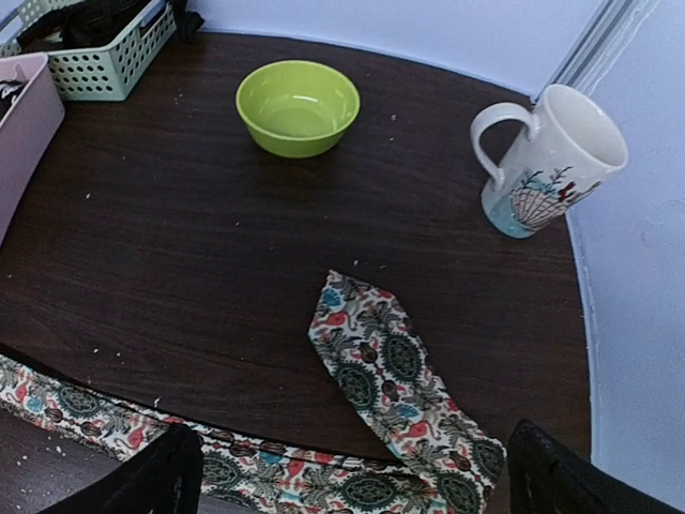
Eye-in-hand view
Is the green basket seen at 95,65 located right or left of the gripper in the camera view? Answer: left
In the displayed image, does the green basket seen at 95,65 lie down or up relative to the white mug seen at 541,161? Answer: up
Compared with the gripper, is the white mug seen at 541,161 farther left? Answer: no
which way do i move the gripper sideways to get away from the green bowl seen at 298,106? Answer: right
